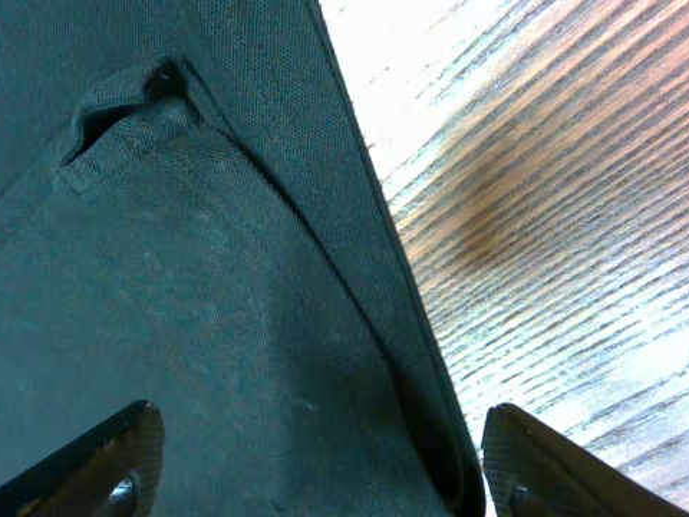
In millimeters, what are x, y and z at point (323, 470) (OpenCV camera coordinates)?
(-7, 74, 163)

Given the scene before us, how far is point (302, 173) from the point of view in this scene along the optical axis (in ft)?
0.43

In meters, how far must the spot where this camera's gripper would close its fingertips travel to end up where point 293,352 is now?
0.06

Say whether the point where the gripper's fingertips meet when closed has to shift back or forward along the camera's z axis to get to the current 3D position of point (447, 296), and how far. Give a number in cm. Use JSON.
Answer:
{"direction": "forward", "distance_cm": 3.8}

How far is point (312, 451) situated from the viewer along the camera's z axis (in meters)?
0.16

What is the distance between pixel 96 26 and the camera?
131mm

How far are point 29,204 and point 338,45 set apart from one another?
12.0 cm

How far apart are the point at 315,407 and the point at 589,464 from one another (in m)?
0.10

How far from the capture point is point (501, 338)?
0.435ft

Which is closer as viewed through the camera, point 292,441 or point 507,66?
point 507,66

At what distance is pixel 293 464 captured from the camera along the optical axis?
16.6cm

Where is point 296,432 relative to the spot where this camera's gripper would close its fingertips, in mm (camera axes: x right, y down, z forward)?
(-12, 26, 66)

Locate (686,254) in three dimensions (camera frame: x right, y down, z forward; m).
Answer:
(0.082, -0.001, 0.115)

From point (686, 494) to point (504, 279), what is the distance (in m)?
0.08

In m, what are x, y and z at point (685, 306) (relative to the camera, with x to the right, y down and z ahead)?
(0.085, 0.012, 0.119)

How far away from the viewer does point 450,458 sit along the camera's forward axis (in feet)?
0.49

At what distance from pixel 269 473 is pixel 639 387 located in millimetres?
123

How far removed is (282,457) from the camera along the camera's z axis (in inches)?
6.52

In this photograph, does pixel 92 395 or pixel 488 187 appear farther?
pixel 92 395

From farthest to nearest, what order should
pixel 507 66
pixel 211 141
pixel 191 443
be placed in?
pixel 191 443 > pixel 211 141 > pixel 507 66

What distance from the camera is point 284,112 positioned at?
0.13 m

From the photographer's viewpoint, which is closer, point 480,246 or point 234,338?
point 480,246

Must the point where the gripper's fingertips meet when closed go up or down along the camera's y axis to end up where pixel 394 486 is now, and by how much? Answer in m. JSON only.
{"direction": "down", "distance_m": 0.042}

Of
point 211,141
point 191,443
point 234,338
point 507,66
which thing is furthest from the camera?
point 191,443

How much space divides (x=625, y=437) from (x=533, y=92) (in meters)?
0.10

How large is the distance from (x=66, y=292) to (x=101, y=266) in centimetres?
2.1

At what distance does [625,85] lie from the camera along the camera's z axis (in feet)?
0.35
